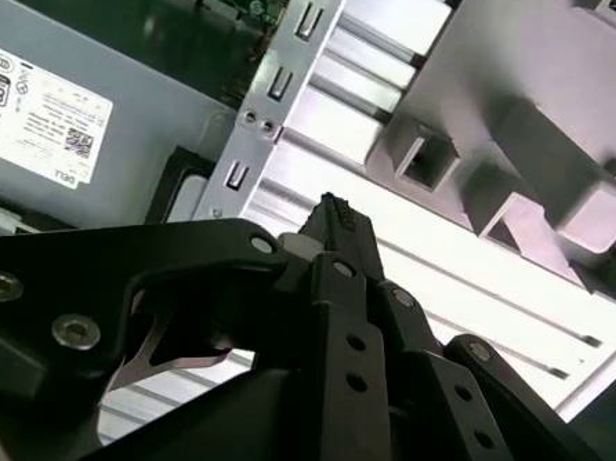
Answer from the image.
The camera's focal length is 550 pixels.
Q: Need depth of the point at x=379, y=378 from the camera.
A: 0.088 meters.
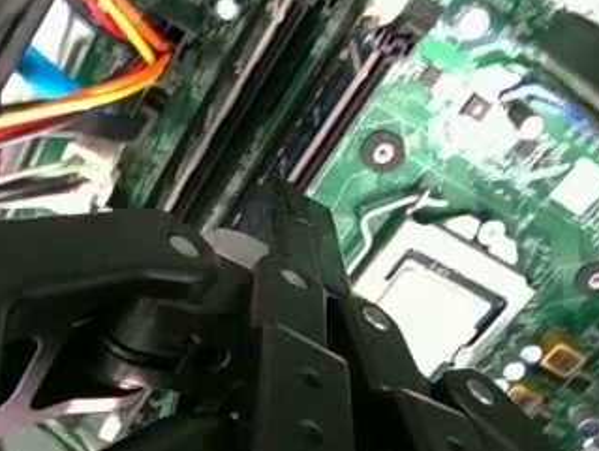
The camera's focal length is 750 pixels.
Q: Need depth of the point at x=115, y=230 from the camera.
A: 0.111 meters.
